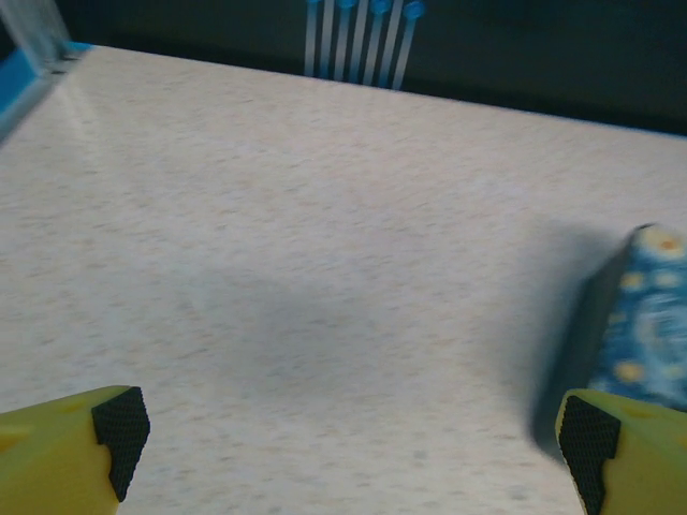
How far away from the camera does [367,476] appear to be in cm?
25.7

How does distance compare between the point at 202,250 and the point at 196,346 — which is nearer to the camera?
the point at 196,346

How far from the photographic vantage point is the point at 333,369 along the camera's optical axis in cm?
29.5

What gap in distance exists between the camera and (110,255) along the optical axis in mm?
329

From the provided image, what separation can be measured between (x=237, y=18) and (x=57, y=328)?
382 millimetres

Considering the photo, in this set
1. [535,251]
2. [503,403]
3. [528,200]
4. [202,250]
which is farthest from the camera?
[528,200]

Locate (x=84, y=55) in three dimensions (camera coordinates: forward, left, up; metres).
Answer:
(0.485, 0.304, 0.237)

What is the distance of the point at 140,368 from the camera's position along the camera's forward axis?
0.281 m

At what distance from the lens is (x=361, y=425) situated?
0.274m

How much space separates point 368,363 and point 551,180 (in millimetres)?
291

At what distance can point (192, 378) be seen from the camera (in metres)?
0.280

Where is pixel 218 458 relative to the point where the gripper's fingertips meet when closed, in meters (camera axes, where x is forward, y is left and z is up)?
(0.160, 0.078, -0.089)

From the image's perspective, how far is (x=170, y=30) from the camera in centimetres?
49.5

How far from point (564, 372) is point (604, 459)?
254 mm

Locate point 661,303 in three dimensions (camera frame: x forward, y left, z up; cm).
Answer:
(26.4, -20.4, -3.0)

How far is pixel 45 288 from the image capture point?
0.307 metres

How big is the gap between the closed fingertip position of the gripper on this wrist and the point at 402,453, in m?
0.200

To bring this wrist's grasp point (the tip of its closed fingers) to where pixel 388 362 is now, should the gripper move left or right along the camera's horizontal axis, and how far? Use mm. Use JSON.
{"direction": "right", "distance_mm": 31}

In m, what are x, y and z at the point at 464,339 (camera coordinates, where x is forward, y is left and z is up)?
(0.319, -0.092, -0.063)

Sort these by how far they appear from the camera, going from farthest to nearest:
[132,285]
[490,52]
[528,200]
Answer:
[490,52], [528,200], [132,285]

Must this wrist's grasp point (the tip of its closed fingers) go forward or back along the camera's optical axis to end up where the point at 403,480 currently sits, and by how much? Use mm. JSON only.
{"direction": "forward", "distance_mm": 165}

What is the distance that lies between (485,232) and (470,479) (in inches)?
8.31

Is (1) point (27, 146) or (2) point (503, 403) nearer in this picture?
(2) point (503, 403)

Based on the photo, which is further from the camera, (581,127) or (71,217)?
(581,127)

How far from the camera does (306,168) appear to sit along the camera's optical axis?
0.409 metres

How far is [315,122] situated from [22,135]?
0.935ft

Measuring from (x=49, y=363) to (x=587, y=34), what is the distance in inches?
23.21
